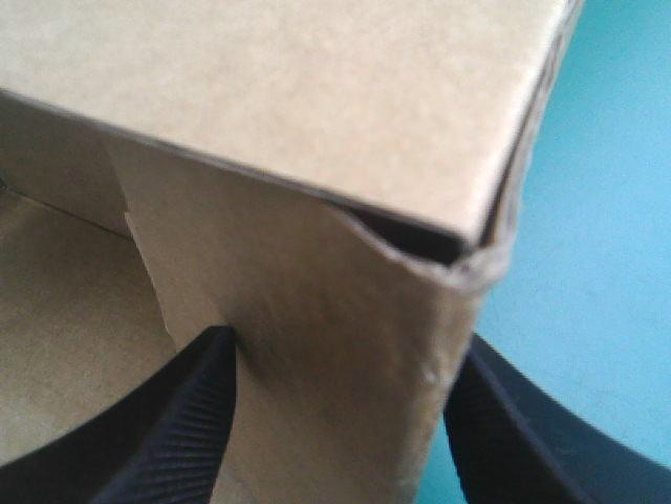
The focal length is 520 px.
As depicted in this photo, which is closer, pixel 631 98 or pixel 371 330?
pixel 371 330

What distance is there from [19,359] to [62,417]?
38 millimetres

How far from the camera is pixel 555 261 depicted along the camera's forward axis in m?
0.25

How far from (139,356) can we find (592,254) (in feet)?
0.72

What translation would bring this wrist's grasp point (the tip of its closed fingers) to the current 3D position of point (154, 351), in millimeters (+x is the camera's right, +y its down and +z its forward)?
(-85, 25, 120)

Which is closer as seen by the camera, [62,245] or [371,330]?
[371,330]

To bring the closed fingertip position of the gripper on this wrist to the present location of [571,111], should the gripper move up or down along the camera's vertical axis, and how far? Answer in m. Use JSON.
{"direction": "up", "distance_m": 0.096}

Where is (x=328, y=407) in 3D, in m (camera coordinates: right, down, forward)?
(-0.001, 0.039, 0.111)

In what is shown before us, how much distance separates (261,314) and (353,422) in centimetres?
2.9

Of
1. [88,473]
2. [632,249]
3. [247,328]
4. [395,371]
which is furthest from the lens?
[632,249]

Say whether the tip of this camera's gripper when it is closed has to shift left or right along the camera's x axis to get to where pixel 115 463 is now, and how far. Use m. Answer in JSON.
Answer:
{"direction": "left", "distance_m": 0.029}

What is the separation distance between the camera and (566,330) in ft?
0.79

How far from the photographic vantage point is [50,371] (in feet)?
0.80

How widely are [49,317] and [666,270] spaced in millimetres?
296

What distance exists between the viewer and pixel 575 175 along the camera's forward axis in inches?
10.66

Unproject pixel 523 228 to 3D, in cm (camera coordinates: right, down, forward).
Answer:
(9.5, 0.0, 26.2)

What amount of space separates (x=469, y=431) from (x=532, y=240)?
0.17 metres

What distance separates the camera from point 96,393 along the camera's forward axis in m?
0.24

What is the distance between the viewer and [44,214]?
0.913 ft

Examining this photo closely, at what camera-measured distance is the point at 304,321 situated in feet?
0.32

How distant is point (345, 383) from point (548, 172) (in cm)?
21.4

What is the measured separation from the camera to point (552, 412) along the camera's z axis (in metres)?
0.09

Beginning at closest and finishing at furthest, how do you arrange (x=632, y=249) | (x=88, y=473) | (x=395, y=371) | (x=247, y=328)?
(x=88, y=473)
(x=395, y=371)
(x=247, y=328)
(x=632, y=249)

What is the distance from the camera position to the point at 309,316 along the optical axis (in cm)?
9.3

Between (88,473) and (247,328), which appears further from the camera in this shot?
(247,328)

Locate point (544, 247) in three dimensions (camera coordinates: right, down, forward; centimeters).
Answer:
(10.4, 1.0, 25.7)

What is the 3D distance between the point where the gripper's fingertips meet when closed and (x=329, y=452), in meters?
0.02
